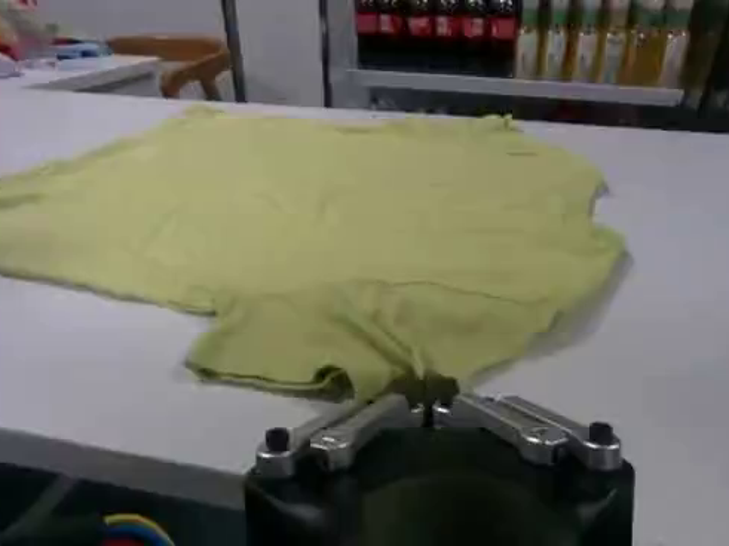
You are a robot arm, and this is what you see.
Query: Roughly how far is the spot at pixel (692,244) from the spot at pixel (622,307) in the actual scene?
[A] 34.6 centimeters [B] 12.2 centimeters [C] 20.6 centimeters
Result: B
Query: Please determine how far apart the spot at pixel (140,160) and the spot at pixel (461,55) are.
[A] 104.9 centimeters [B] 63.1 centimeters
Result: A
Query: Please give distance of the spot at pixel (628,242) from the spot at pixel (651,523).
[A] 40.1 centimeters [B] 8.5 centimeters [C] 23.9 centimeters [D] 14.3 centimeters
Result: C
